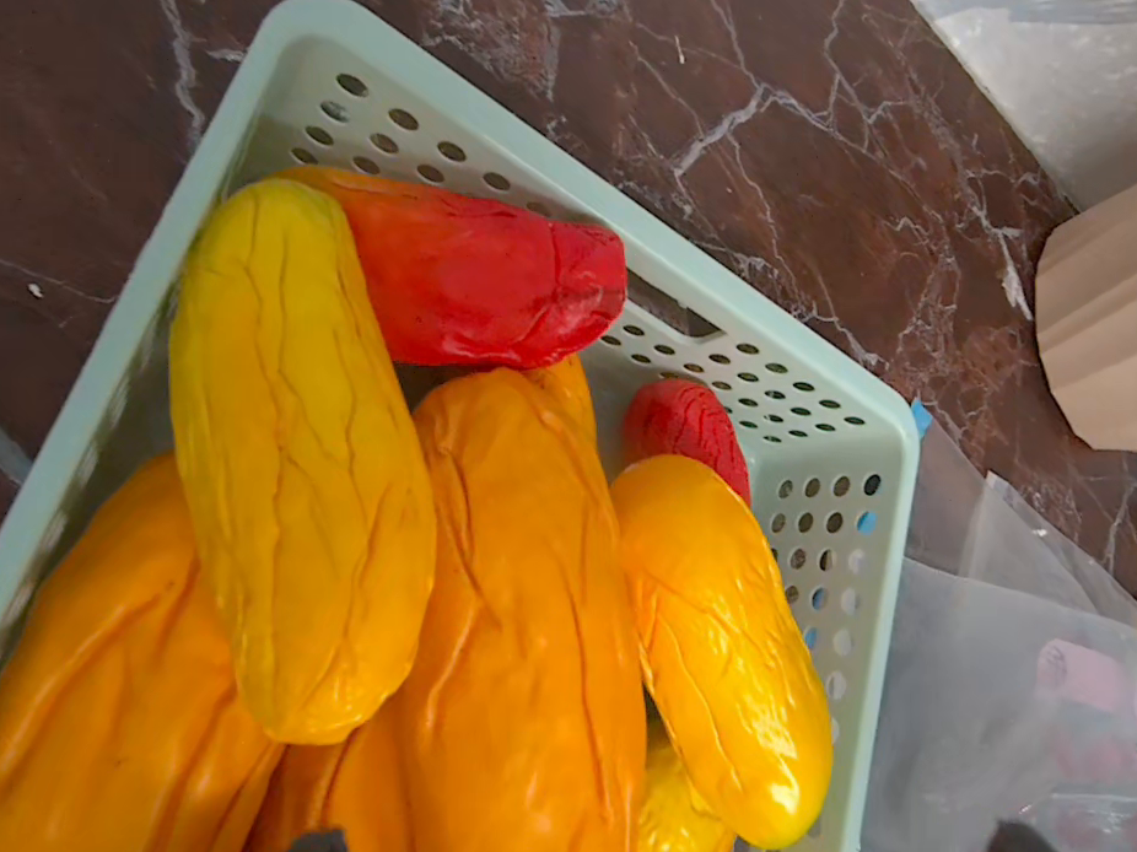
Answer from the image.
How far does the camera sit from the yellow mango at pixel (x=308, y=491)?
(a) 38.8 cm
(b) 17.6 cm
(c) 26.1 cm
b
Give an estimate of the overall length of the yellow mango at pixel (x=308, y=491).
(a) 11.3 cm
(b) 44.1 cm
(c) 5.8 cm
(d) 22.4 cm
a
